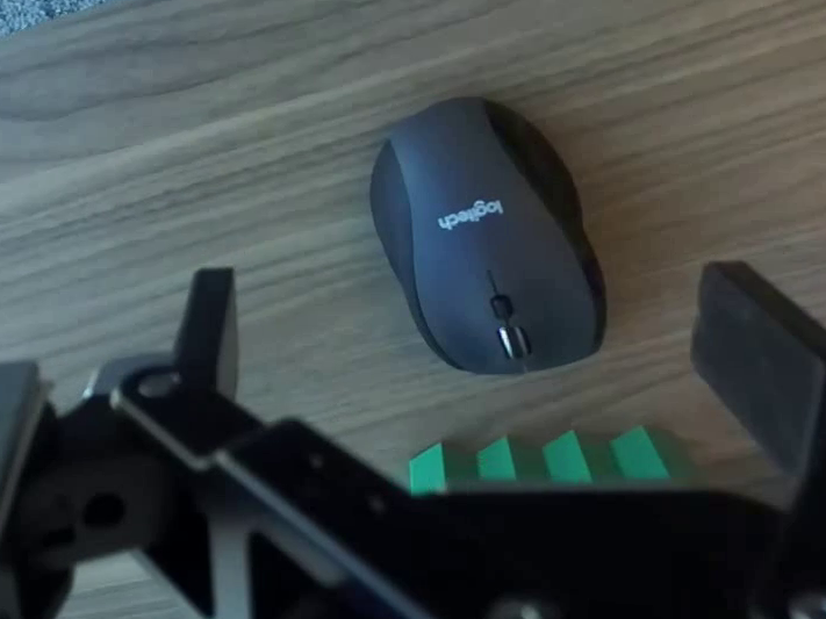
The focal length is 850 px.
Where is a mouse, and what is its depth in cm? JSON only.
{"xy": [487, 243], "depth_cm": 27.2}
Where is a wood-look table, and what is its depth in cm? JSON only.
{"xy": [98, 174], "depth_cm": 31.8}
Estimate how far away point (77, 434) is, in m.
0.11
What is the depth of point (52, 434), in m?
0.11
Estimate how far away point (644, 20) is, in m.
0.28
